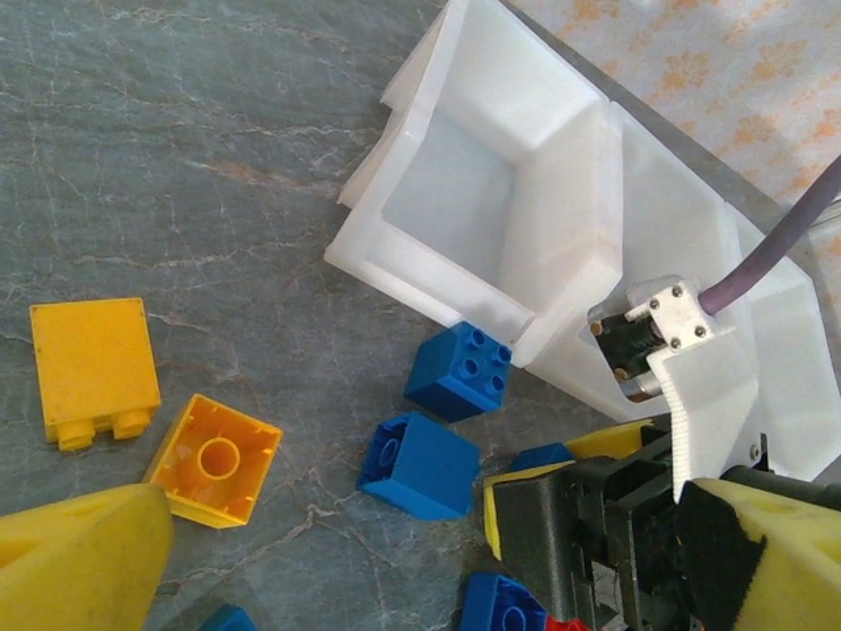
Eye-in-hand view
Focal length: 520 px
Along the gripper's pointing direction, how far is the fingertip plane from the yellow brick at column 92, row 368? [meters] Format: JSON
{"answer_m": 0.067}
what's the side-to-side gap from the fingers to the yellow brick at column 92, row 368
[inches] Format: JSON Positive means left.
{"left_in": 4.1}
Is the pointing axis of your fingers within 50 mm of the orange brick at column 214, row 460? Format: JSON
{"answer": false}
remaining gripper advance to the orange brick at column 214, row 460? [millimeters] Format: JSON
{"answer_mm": 59}
